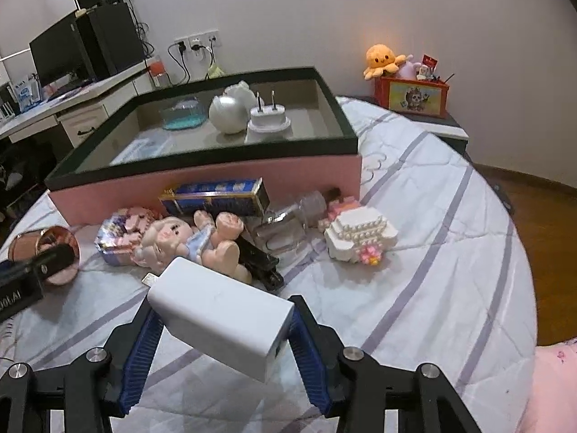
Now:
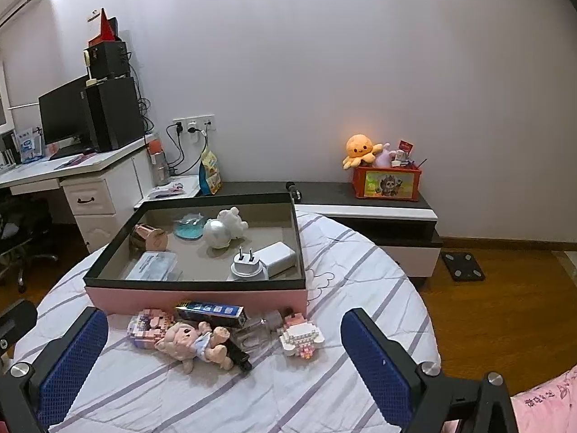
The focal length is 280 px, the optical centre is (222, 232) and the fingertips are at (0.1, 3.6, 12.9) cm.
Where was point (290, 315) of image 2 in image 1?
[337, 200]
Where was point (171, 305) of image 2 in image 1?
[156, 196]
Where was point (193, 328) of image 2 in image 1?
[187, 223]
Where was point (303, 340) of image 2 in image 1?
[366, 233]
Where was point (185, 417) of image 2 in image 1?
[172, 374]
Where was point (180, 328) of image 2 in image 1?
[165, 224]
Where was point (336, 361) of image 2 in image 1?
[416, 270]
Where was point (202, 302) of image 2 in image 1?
[200, 184]
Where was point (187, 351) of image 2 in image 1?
[173, 256]
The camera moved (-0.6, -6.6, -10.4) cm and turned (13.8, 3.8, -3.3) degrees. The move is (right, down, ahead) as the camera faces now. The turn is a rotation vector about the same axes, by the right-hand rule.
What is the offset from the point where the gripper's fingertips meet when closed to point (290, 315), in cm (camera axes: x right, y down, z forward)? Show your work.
Match in image 1: (337, 200)
Lens distortion: too large to triangulate
Depth by eye ≈ 29.5 cm
Right of the camera ≈ 7.5 cm
Down from the camera ≈ 9.3 cm
From the fingertips = (right, down, depth) - fingertips = (7.5, 9.3, 29.5) - (0.1, 3.6, 12.9) = (7.4, 5.7, 16.6) cm
Between the fingers? no
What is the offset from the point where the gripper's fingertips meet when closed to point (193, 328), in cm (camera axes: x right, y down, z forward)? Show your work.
Match in image 1: (187, 223)
Lens distortion: too large to triangulate
Depth by eye ≈ 28.5 cm
Right of the camera ≈ -3.1 cm
Down from the camera ≈ 10.2 cm
From the fingertips = (right, down, depth) - fingertips = (-3.1, 10.2, 28.5) - (0.1, 3.6, 12.9) = (-3.2, 6.6, 15.6) cm
Between the fingers? no
